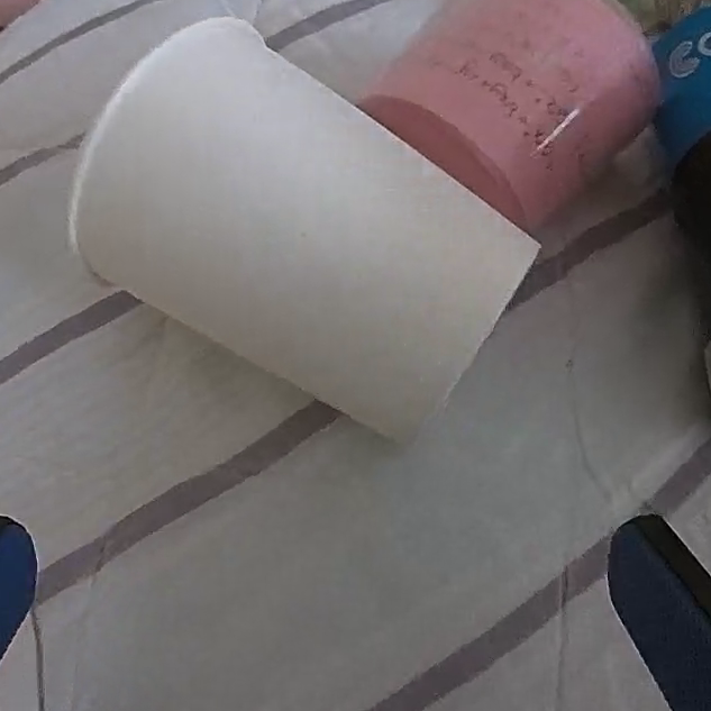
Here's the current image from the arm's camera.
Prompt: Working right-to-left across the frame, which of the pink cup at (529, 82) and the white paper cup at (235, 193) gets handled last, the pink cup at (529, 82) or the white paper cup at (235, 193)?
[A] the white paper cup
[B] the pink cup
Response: [A]

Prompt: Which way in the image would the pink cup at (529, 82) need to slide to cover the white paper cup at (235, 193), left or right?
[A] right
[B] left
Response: [B]

